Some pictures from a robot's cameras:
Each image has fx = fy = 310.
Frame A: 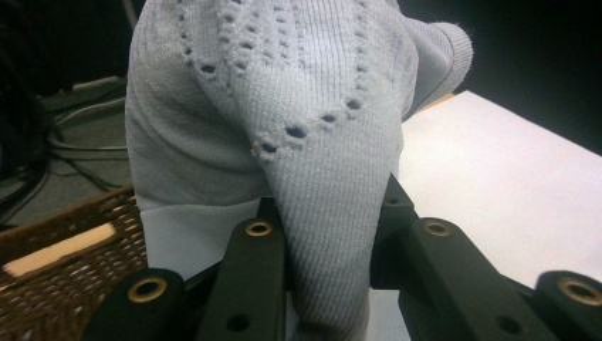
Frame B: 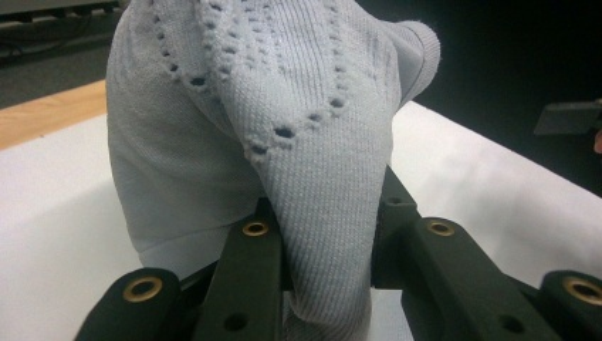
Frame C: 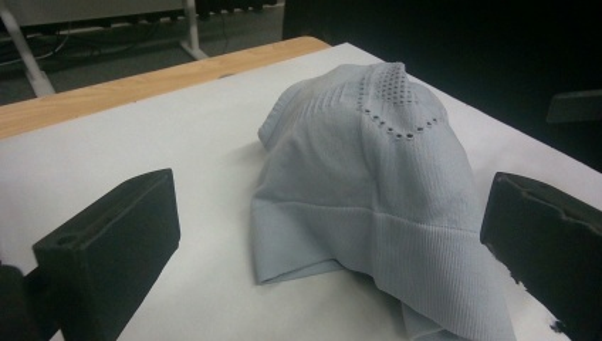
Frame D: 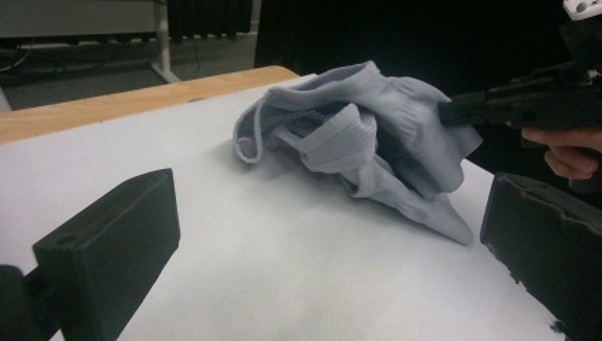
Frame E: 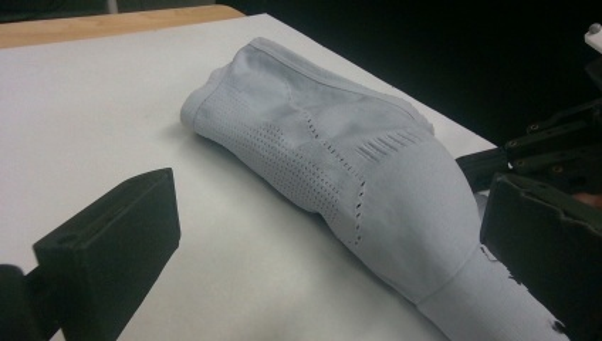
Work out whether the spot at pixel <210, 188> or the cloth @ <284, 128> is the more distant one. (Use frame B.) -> The spot at pixel <210, 188>.
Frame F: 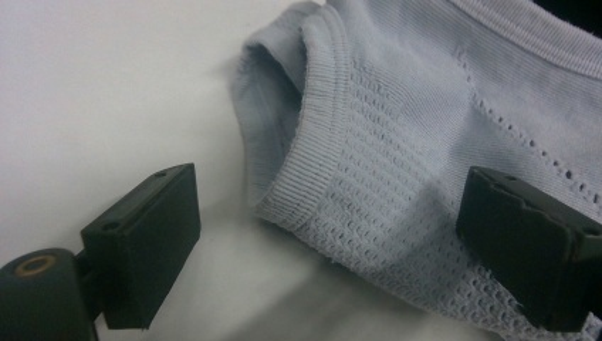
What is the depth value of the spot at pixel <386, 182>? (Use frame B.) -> 3.5in.
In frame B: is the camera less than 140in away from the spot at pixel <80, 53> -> Yes.
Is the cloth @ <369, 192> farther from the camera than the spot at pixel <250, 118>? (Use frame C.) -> No.
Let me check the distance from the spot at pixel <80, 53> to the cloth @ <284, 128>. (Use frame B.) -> 75.5in.
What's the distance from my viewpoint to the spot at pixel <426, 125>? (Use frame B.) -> 16.8in.
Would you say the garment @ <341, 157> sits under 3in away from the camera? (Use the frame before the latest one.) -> No.
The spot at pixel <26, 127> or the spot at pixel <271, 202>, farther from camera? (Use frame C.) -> The spot at pixel <26, 127>.
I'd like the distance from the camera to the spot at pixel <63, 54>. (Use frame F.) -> 4.7in.
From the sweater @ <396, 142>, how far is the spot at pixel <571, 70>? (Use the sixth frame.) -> 3.2in.
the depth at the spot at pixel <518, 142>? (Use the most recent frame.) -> 4.3in.
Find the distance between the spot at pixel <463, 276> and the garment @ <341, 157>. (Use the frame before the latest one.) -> 3.8in.
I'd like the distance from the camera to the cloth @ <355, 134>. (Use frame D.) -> 10.8in.
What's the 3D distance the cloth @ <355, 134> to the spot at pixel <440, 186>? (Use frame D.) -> 4.6in.
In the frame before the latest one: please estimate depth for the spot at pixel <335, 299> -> 7.7in.
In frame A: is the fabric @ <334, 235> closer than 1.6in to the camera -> No.
